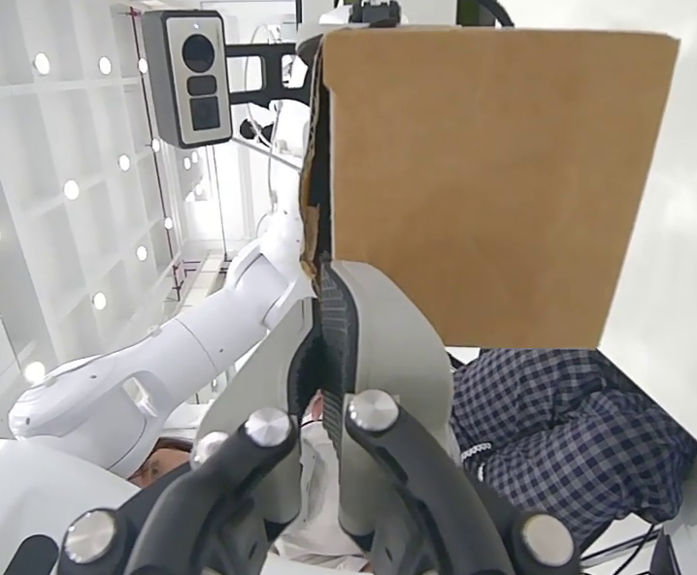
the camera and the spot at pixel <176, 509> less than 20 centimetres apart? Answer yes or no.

yes

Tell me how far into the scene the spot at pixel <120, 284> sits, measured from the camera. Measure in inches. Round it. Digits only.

245

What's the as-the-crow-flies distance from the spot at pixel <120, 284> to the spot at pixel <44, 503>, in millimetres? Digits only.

6601

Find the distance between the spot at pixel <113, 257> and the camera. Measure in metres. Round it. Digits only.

6.08

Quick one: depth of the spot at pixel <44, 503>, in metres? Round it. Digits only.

0.29

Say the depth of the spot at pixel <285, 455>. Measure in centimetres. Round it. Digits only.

8

